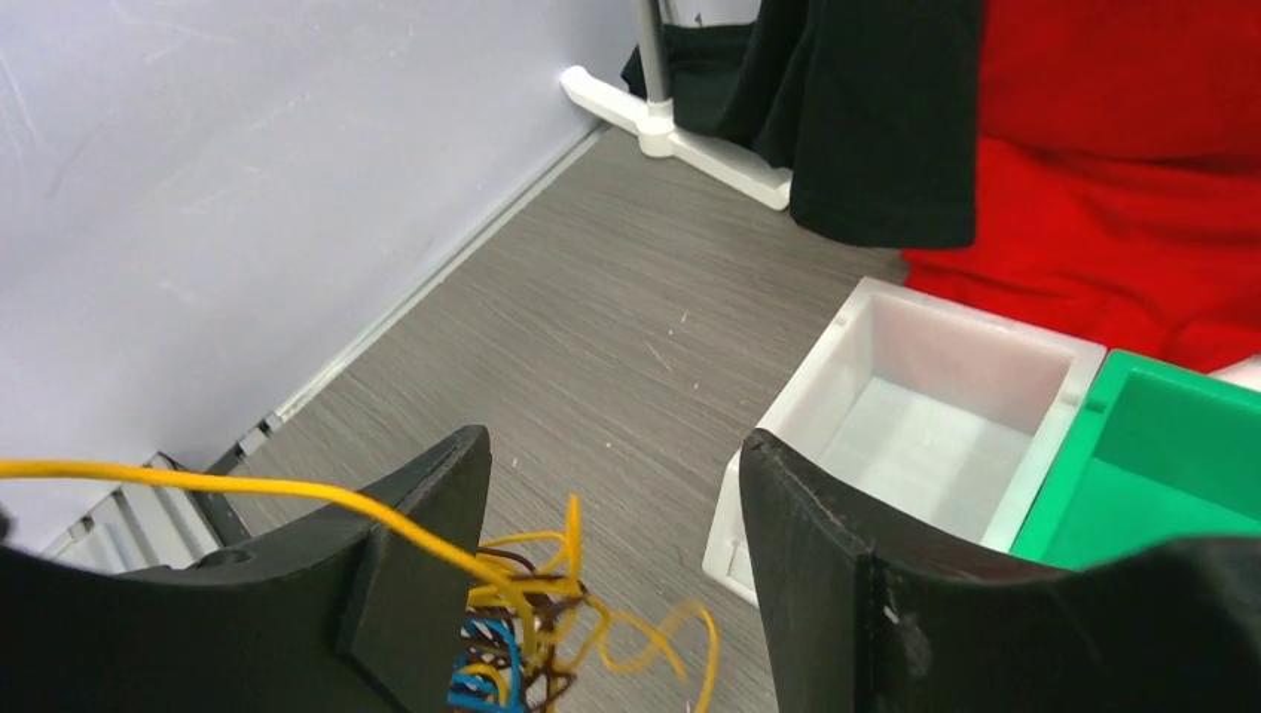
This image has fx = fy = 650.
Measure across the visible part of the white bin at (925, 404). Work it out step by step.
Physical size ≈ 11.9 cm
Edges: (819, 339), (1054, 454)
Apparent size = sqrt((1054 - 819)^2 + (454 - 339)^2) = 262 px
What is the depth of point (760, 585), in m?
0.126
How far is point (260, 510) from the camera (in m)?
0.501
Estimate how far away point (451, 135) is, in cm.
66.5
